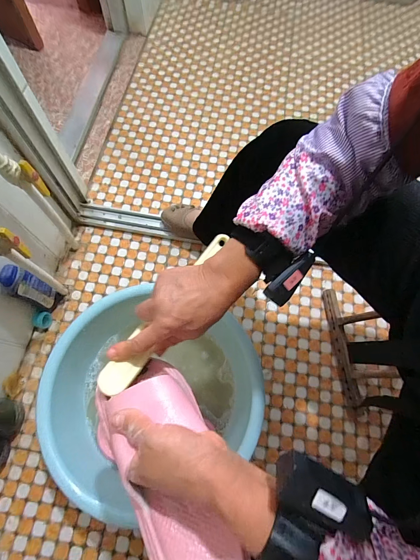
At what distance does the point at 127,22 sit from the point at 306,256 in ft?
3.929

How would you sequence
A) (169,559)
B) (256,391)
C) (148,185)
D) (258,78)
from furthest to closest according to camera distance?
1. (258,78)
2. (148,185)
3. (256,391)
4. (169,559)

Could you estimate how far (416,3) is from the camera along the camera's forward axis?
42.61 inches

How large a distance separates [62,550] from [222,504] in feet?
2.080

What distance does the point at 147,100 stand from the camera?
3.337 ft

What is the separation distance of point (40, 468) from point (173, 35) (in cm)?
145.8

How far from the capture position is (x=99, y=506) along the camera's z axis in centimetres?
49.8

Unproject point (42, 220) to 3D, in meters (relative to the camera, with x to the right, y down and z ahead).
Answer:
(-0.415, -0.148, 0.705)

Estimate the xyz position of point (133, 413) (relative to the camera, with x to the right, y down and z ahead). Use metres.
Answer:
(-0.074, 0.130, 0.276)

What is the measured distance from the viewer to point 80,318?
59.9cm

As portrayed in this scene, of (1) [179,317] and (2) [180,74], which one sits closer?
(1) [179,317]

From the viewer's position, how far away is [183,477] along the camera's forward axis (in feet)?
0.758

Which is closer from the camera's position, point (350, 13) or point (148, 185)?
point (148, 185)

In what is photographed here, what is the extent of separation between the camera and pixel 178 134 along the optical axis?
97.5cm

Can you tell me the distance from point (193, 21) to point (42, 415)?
1404mm

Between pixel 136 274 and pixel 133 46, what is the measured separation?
0.885m

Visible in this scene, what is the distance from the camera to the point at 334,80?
1019 millimetres

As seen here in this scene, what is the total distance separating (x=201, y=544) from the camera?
269 mm

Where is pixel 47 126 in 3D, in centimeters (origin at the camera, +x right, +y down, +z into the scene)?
(-36.4, -34.3, 63.4)

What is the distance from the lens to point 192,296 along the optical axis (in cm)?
31.6

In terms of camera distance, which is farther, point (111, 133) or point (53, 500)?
point (111, 133)

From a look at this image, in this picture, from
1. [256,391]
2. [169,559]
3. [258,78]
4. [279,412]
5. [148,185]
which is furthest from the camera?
[258,78]

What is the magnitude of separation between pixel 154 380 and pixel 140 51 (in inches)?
48.78
